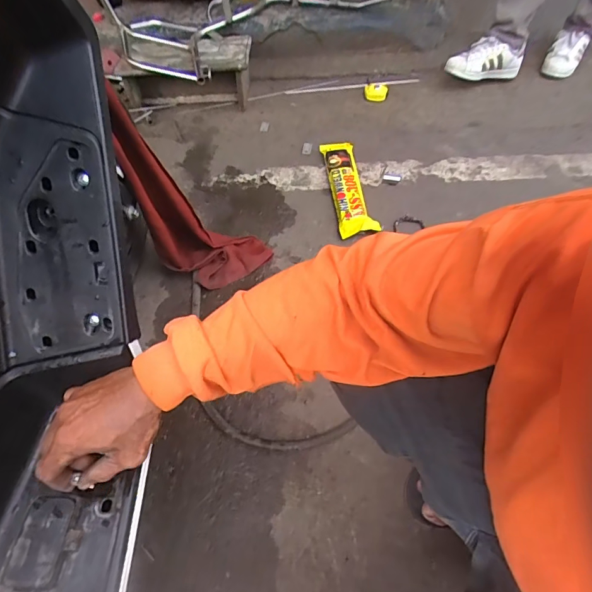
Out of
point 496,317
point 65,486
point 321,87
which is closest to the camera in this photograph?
point 496,317

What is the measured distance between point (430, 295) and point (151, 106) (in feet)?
4.663

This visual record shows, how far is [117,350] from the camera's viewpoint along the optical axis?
393 mm

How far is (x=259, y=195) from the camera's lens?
105.7cm

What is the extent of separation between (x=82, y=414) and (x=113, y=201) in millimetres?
188

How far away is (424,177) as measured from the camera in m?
1.069

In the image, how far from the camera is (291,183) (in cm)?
107.7

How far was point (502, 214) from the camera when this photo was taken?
28.4 centimetres

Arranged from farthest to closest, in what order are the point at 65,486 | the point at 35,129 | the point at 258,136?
the point at 258,136 > the point at 65,486 > the point at 35,129

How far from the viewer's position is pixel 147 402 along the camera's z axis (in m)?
0.363

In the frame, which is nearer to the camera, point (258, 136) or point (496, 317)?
point (496, 317)

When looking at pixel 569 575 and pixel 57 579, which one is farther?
pixel 57 579

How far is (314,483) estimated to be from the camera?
669 mm

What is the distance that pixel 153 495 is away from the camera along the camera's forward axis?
0.665 metres

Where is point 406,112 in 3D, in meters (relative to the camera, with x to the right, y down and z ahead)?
(0.348, -0.579, 1.282)

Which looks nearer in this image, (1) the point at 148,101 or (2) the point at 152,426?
(2) the point at 152,426

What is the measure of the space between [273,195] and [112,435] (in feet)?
2.617

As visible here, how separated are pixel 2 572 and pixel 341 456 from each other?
47.8 centimetres

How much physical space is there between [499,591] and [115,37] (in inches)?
67.02

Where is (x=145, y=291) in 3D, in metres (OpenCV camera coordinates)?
(-0.330, -0.010, 0.889)

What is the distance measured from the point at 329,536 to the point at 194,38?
1.437 meters

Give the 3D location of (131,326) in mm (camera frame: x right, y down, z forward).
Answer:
(-162, 30, 400)

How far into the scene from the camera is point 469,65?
4.118ft
